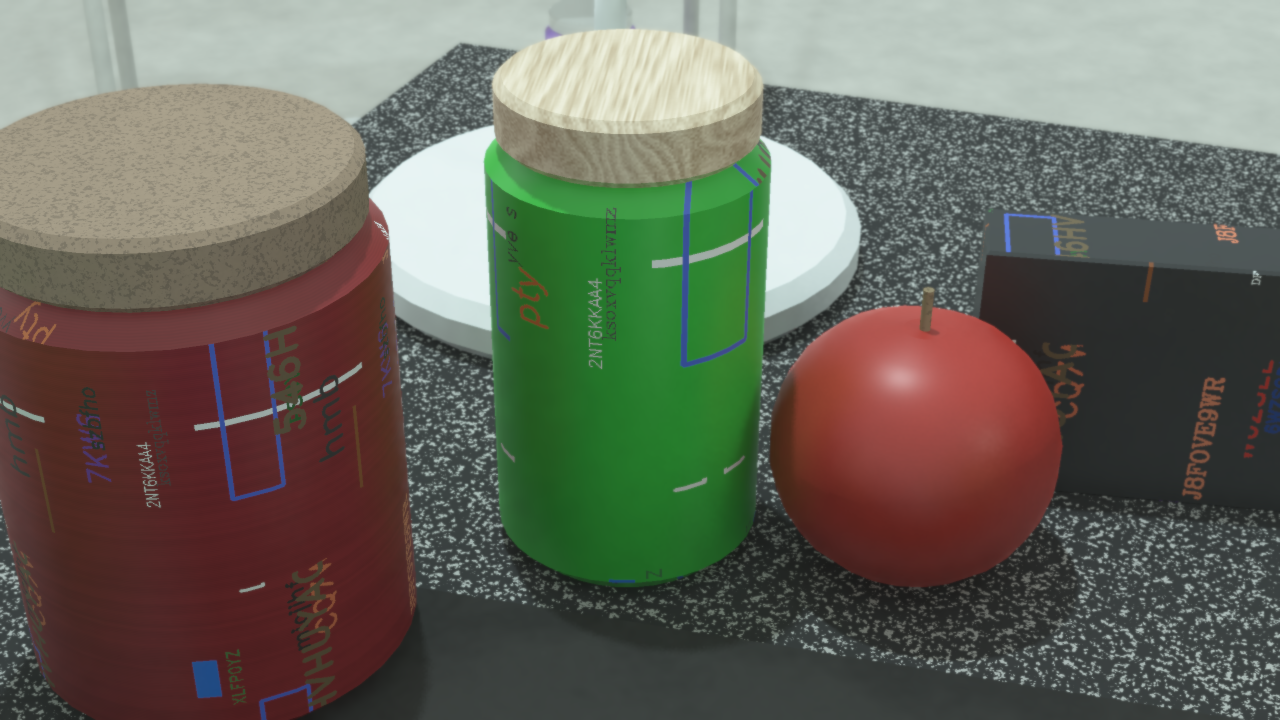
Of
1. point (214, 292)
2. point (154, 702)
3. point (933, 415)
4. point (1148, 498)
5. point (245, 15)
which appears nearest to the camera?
point (214, 292)

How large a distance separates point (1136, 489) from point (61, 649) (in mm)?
265

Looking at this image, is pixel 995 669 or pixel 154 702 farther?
pixel 995 669

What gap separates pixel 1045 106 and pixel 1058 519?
6.324 ft

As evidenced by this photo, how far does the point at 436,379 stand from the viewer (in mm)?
498

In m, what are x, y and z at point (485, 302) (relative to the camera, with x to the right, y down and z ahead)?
(-0.045, -0.017, 0.500)

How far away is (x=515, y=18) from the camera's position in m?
2.570

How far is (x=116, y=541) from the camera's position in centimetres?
33.3

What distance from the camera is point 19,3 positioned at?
2619 mm

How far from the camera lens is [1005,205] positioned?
0.600m

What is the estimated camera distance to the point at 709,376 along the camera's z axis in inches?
15.14

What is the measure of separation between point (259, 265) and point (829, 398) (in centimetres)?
13.7

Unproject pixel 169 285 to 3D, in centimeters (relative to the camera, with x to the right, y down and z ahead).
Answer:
(-8.4, -1.3, 30.9)

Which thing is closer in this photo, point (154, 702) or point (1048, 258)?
point (154, 702)

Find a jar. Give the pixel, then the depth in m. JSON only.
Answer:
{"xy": [627, 301], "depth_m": 0.369}

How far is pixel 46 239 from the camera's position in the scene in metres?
0.306

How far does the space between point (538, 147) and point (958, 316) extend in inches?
4.36

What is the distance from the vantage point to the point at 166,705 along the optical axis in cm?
35.3
